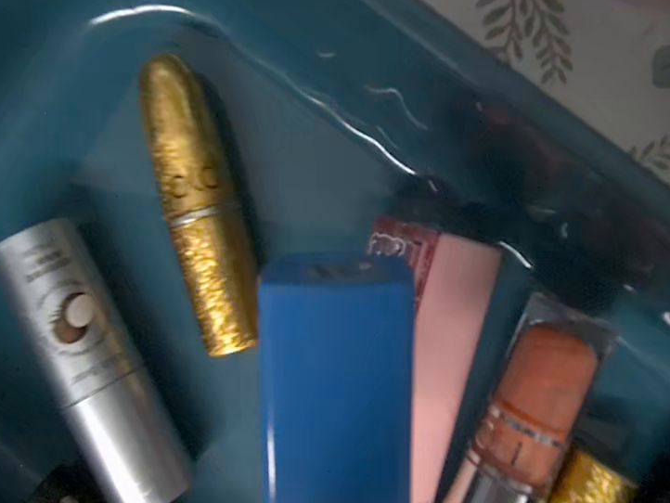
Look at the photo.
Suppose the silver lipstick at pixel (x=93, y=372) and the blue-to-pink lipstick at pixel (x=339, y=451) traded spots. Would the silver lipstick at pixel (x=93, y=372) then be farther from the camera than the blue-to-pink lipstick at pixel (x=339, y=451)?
no

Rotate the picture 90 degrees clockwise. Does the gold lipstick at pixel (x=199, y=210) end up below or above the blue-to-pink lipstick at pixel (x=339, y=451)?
above

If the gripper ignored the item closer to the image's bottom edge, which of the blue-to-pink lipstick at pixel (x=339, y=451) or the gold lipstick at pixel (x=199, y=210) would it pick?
the gold lipstick

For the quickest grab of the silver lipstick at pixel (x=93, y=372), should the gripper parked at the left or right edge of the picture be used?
left

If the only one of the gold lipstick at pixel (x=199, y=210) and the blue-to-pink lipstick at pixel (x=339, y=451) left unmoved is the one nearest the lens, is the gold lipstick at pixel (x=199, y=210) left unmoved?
no

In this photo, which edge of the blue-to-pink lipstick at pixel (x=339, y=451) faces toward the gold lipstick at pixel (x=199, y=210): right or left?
left

